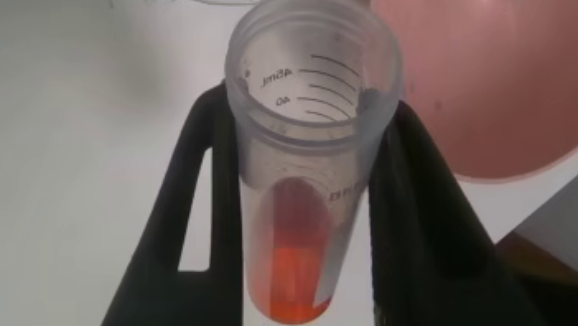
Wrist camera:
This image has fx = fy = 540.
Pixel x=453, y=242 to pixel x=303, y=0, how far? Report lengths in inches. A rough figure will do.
2 in or so.
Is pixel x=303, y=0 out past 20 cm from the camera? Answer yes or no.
No.
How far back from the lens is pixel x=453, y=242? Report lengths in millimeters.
The camera is 86 mm from pixel x=453, y=242.
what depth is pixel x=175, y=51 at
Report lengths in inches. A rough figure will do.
10 in.
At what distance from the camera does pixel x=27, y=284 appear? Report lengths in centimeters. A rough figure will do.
Maybe 27 cm.
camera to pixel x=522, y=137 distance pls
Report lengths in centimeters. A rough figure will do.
About 28 cm from the camera.
